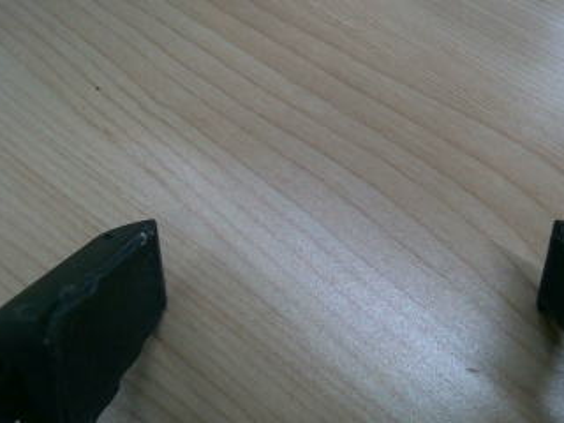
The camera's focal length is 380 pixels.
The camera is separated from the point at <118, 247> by 0.07 metres.
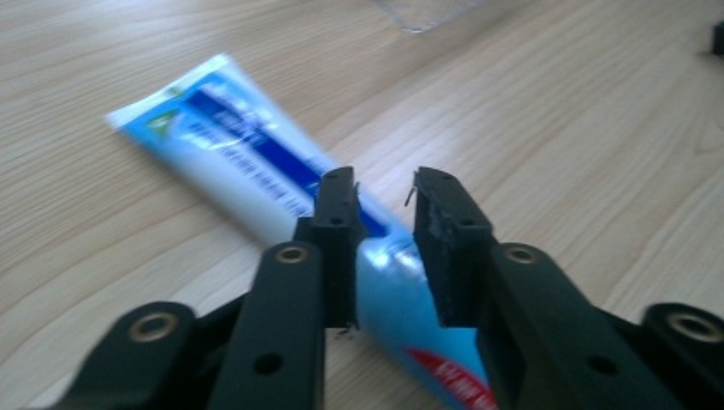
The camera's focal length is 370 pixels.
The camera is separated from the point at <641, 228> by 0.18 metres.
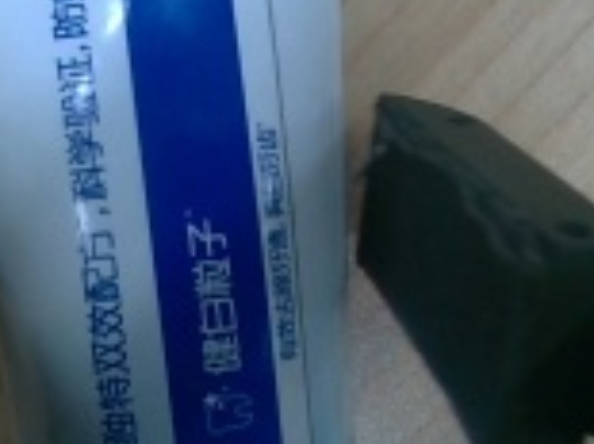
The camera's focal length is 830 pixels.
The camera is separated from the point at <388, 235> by 0.10 metres.
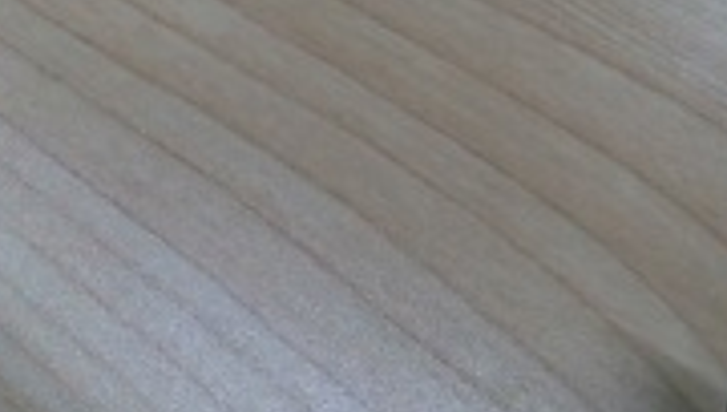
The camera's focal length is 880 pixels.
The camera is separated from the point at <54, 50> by 0.12 metres.
